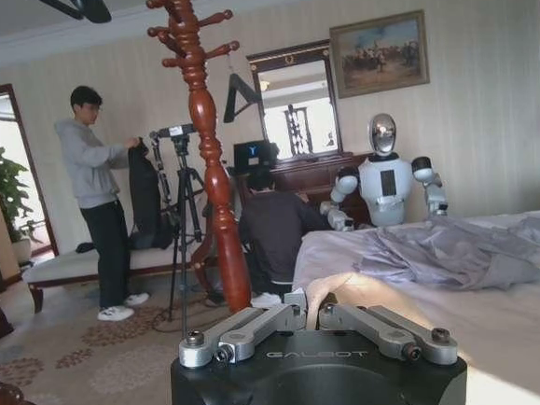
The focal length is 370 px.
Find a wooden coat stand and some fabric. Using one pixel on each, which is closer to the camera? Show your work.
Wooden coat stand: at (179, 36), depth: about 107.8 cm
Fabric: at (89, 159), depth: about 255.5 cm
Depths: 107.8 < 255.5
Closer to the camera: wooden coat stand
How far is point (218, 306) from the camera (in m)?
2.66
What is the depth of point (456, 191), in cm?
341.8
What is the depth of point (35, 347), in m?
2.44
